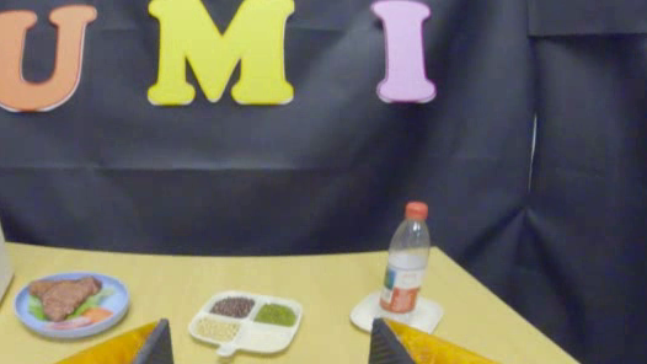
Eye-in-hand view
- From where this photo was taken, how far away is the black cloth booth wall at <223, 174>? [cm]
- The camera is 94.6cm from the black cloth booth wall at <223, 174>.
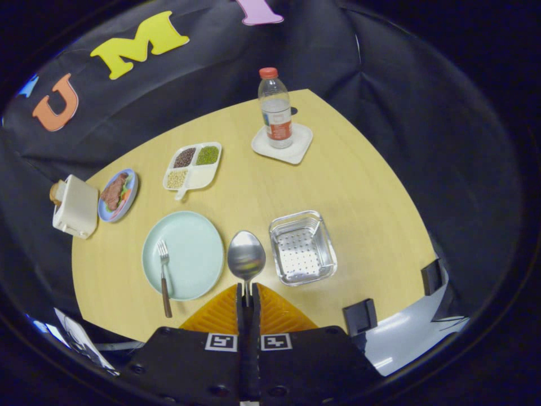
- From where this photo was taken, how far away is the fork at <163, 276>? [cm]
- The camera is 30.5cm from the fork at <163, 276>.
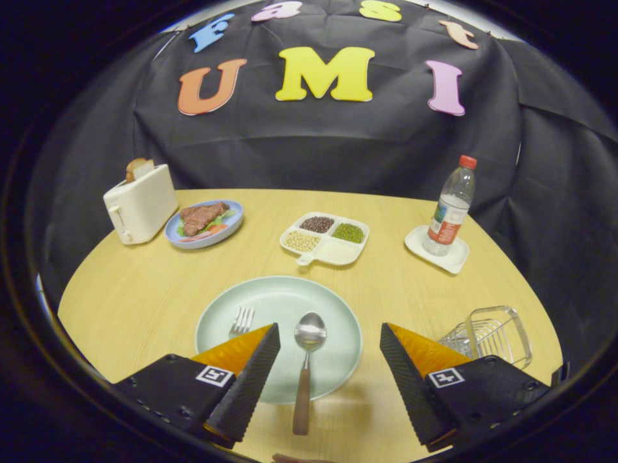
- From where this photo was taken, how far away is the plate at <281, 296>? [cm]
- The camera is 28.3cm from the plate at <281, 296>.
